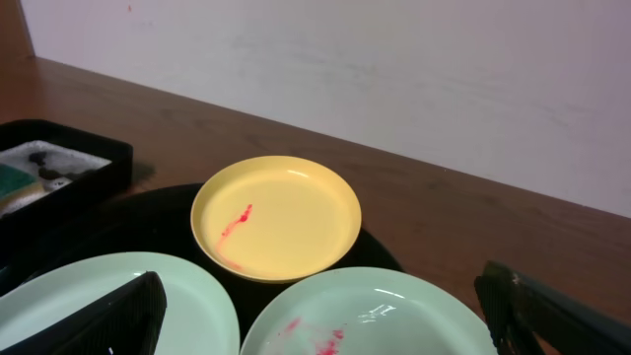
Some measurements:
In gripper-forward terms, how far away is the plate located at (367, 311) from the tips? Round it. 5 inches.
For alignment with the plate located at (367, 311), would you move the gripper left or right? Right.
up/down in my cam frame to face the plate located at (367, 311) Down.
